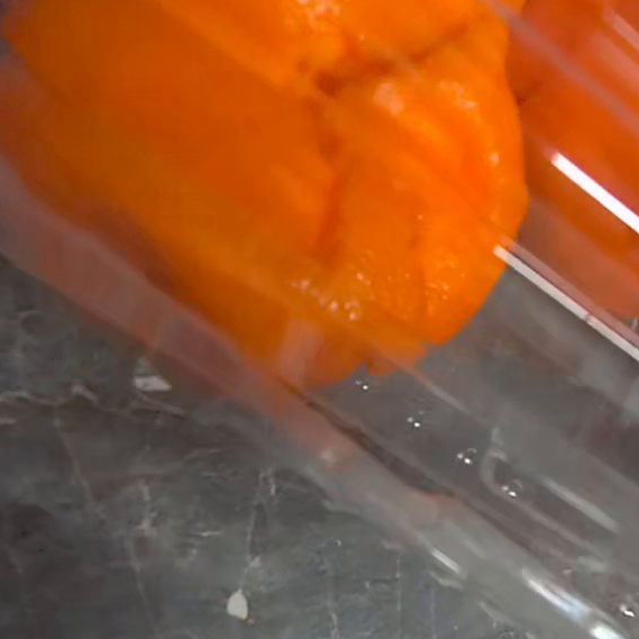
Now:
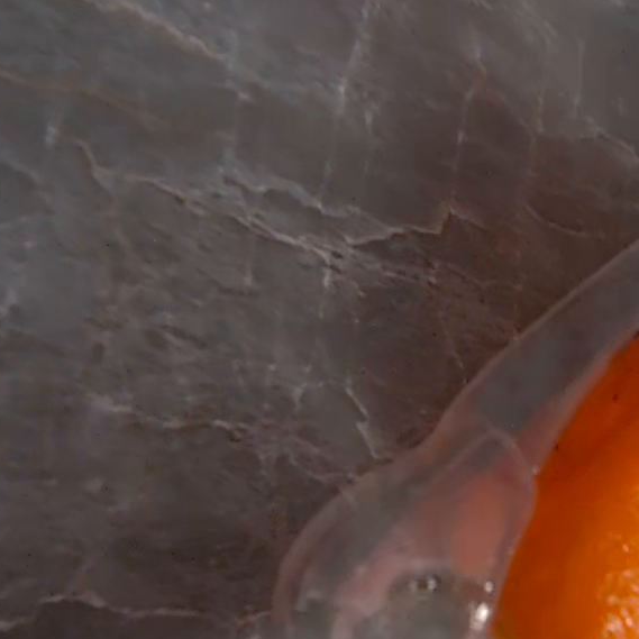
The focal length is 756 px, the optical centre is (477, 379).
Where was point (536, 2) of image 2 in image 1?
out of view
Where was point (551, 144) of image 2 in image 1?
out of view
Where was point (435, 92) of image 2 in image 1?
out of view
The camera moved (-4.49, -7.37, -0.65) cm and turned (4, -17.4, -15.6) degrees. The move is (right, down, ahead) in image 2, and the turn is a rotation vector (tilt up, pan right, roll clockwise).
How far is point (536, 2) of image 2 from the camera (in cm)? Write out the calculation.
Same point in image 1: out of view, so can't triangulate
Depth by eye ~ 14.0 cm
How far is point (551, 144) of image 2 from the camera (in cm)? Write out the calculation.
Same point in image 1: out of view, so can't triangulate
Depth by eye ~ 14.2 cm
